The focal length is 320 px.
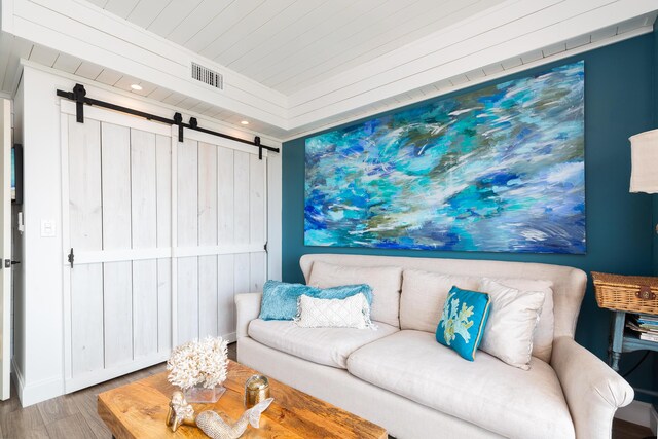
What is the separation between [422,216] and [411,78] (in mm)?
1136

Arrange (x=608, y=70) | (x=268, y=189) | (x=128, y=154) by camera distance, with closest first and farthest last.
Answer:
(x=608, y=70)
(x=128, y=154)
(x=268, y=189)

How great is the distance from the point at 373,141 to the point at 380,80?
533mm

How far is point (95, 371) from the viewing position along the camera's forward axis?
246cm

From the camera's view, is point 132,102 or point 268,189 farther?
point 268,189

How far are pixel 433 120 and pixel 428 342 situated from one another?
1.75 meters

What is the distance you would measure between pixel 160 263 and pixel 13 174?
1.18m

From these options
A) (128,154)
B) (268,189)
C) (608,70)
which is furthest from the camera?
(268,189)

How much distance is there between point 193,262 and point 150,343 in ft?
2.54

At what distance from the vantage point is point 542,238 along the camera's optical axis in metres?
2.16

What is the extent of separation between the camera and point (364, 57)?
2795 mm

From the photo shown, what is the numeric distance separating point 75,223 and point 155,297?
879mm

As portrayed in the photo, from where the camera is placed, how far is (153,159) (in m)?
2.83

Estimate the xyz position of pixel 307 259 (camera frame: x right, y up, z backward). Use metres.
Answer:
(-0.21, -0.40, -3.21)

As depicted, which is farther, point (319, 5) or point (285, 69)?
point (285, 69)

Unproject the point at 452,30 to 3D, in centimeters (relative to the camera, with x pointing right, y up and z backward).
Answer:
(92, 141, -238)

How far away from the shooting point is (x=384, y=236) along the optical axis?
296 cm

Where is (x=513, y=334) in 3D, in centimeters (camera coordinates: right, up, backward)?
(97, -60, -168)

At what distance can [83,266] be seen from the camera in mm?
2418

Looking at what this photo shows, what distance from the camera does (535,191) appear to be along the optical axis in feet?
7.15

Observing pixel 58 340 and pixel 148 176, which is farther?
pixel 148 176

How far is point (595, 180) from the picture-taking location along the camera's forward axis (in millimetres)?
2008

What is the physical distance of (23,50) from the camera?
2.05 m
